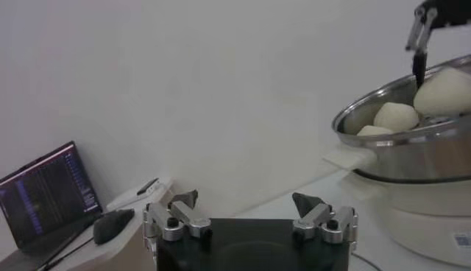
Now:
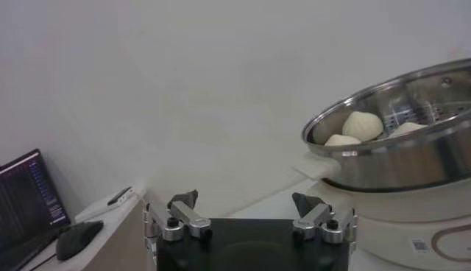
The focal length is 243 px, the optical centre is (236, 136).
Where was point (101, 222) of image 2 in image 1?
[132, 210]
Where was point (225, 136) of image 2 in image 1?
[250, 129]
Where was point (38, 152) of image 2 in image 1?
[73, 144]
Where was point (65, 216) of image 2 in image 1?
[98, 205]
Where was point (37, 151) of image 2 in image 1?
[72, 143]
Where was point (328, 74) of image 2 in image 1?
[357, 65]
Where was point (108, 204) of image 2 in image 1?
[138, 194]
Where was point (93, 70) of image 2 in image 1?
[123, 65]
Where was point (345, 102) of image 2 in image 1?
[378, 92]
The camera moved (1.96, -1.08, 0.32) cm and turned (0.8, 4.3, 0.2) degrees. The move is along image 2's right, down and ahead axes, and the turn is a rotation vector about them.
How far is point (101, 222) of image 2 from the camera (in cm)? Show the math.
Match in image 1: (132, 210)
Lens distortion: small
With the camera's turn undone = (132, 210) rotated by (-0.8, -4.3, -0.2) degrees = (109, 217)
Shift in x = 109 − 101 = 8 px, too small to triangulate
Depth by eye ≈ 56.3 cm
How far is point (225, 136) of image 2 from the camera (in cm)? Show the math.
Match in image 1: (250, 129)
Lens distortion: small
With the camera's turn undone = (250, 129) rotated by (-0.8, -4.3, -0.2) degrees = (232, 132)
Shift in x = 232 − 225 = 7 px, too small to triangulate
Depth by eye ≈ 71.7 cm
